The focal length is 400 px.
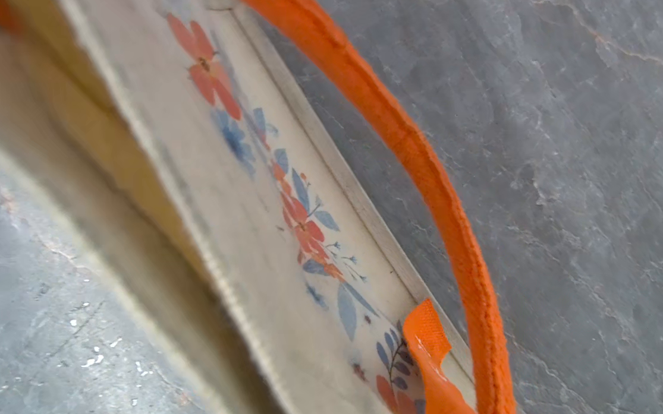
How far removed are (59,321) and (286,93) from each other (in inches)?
8.12

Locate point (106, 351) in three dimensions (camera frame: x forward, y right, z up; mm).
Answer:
(279, -146, -90)

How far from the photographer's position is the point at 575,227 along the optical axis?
308mm

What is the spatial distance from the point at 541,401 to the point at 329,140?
25.1 centimetres

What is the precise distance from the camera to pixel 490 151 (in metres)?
0.312

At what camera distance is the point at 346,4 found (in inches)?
12.64

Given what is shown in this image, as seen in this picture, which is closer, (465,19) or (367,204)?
(367,204)

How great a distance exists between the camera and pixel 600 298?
0.301 meters

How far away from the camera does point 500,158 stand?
0.312 meters

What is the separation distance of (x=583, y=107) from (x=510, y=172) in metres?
0.089

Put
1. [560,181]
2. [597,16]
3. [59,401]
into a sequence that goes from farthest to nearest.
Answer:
[597,16] → [560,181] → [59,401]

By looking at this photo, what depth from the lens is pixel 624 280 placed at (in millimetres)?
304

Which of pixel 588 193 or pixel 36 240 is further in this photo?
pixel 588 193

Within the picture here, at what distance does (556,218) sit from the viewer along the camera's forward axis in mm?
308

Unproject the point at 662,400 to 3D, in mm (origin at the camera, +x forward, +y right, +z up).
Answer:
(293, 276, -150)

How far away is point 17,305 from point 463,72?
13.77 inches

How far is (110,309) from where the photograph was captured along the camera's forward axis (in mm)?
283
